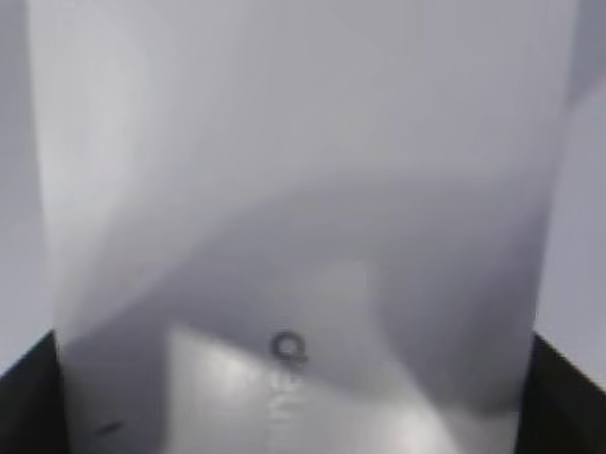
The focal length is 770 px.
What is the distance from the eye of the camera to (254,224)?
0.094 m

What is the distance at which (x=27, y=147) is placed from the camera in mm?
164

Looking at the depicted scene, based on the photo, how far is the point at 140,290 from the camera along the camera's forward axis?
3.85 inches

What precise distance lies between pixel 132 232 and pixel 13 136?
81mm

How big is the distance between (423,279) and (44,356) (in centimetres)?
5.1

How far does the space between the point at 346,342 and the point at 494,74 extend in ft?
0.124

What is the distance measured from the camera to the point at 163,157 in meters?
0.093

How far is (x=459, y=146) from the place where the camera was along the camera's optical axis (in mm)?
92

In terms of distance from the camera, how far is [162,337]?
0.100m

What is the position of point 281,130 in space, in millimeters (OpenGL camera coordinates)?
(-3, 12, -91)

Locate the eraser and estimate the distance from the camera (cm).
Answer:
[299, 172], 9.3 cm

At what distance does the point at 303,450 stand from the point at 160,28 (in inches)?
2.30

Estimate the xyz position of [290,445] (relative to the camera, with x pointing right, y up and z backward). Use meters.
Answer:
(-0.002, -0.030, -0.105)

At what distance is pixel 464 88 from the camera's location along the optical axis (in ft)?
0.297

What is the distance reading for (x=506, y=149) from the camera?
0.304 feet
